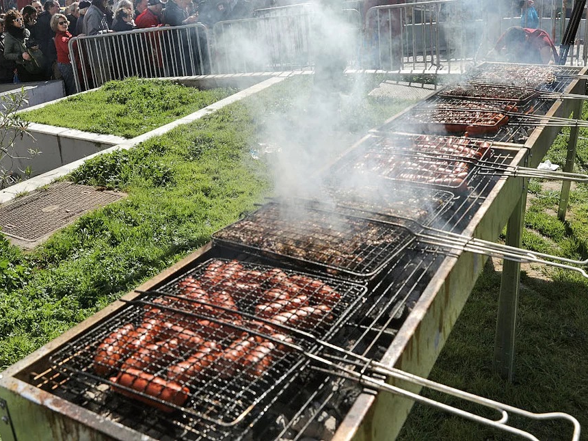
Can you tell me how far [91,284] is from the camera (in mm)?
4994

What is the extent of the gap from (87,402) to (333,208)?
179 cm

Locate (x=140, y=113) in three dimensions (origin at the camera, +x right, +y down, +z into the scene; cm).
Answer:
(-276, -193, 1057)

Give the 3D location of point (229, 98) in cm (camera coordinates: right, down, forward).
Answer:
(-118, -221, 1076)

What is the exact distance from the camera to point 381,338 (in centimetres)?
251

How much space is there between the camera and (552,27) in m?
11.5

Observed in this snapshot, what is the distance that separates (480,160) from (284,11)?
937 cm

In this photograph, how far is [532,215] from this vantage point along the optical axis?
676 centimetres

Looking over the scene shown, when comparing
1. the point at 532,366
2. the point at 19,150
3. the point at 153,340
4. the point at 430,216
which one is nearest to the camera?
the point at 153,340

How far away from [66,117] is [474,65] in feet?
24.5

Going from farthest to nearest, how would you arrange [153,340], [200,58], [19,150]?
[200,58]
[19,150]
[153,340]

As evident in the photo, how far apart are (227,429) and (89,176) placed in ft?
20.3

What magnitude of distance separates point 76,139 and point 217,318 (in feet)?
25.5

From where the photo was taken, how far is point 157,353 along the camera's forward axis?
7.47 feet

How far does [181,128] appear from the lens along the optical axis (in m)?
9.09

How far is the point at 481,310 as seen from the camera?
511 centimetres

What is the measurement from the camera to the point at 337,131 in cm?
889

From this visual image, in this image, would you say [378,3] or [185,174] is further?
[378,3]

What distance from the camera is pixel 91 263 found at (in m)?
5.29

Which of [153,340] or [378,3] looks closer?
[153,340]

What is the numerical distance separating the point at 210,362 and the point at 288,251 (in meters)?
0.94

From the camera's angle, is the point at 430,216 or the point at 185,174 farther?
the point at 185,174

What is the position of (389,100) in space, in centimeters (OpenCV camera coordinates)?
(166, -210, 1048)
